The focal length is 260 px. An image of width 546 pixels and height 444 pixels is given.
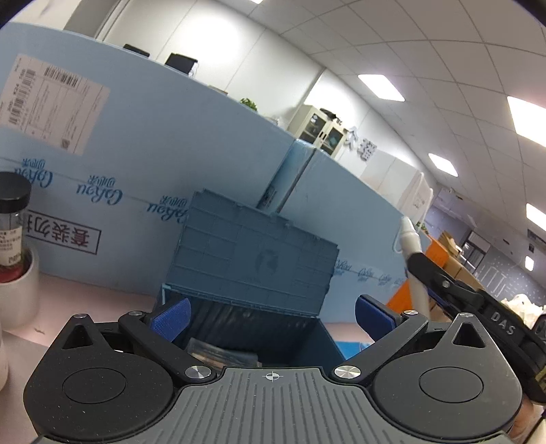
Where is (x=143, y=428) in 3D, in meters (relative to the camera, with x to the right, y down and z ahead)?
(-0.028, 0.041, 0.037)

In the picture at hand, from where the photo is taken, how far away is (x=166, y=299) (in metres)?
0.222

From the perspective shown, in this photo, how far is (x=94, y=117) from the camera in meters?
0.176

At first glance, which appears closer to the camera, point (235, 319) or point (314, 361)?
point (235, 319)

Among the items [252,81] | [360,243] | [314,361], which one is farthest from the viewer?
[252,81]

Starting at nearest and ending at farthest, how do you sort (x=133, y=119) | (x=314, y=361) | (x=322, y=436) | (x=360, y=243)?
1. (x=322, y=436)
2. (x=133, y=119)
3. (x=314, y=361)
4. (x=360, y=243)

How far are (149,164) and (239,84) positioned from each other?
12.171 ft

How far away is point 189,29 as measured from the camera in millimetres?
2566

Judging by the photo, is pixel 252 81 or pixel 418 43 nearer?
pixel 418 43

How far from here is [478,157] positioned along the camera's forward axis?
2.739 metres

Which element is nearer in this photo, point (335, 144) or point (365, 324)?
point (365, 324)

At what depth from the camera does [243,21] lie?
273.6cm

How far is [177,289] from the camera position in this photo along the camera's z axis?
0.228m

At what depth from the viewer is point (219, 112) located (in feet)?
0.768

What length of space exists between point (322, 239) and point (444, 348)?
25.5 centimetres

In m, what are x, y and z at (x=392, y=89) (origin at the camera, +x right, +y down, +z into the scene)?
(1.657, -2.043, 2.844)

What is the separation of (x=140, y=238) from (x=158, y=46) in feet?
12.363

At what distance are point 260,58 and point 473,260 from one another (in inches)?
256.07

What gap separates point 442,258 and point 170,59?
344.3 cm

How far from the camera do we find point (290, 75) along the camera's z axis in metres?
3.390

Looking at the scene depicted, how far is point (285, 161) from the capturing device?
11.85 inches

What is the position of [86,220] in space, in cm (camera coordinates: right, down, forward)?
(-20.6, -1.7, 22.5)

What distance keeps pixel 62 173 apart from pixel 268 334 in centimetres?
30.2
